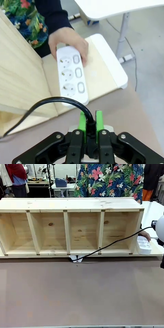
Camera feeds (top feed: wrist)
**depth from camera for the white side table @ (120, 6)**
533 millimeters

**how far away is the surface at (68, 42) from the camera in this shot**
343 millimeters

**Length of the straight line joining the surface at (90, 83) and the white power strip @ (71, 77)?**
55 millimeters

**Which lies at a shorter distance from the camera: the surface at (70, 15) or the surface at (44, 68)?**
the surface at (44, 68)

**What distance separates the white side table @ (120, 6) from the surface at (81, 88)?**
495 millimeters

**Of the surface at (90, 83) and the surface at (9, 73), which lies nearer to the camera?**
the surface at (9, 73)

